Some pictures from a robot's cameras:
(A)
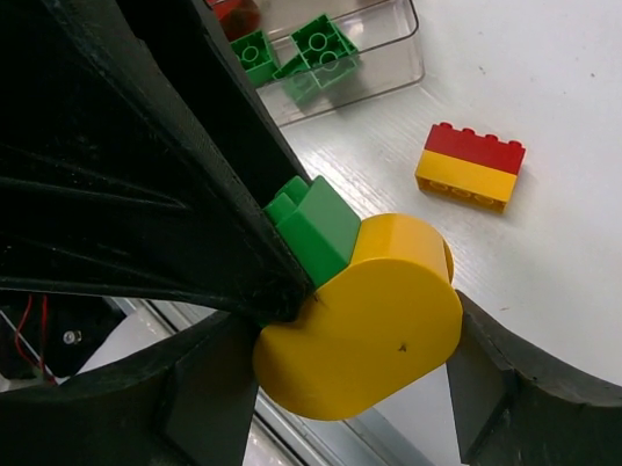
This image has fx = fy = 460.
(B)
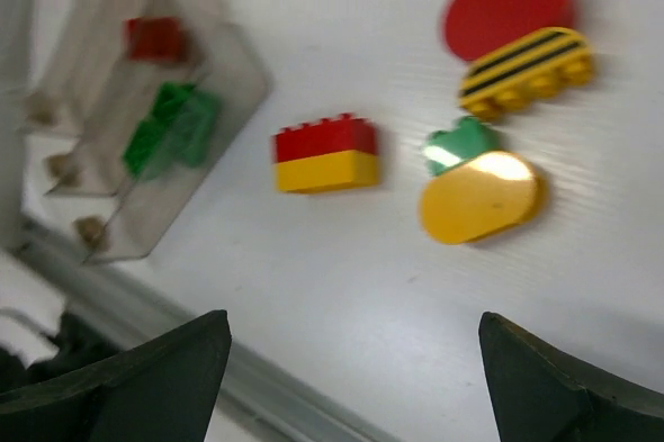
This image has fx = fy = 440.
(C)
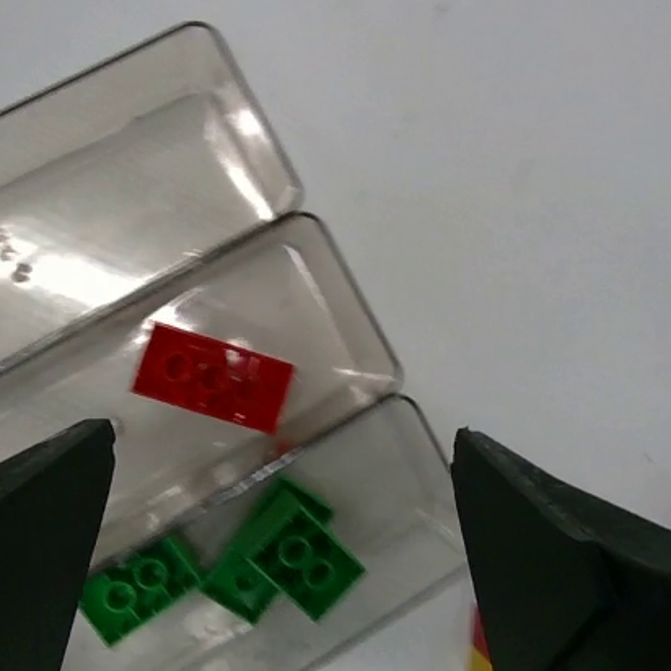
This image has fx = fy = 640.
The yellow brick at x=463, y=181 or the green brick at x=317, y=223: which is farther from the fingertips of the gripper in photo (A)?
yellow brick

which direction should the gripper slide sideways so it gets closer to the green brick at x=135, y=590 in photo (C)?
left

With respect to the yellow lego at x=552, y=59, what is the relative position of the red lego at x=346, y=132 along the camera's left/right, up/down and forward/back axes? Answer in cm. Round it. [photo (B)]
10 left, 2 down, 6 forward

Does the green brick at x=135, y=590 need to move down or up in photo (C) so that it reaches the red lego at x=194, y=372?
up

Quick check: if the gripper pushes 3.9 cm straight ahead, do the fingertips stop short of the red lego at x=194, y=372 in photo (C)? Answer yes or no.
yes

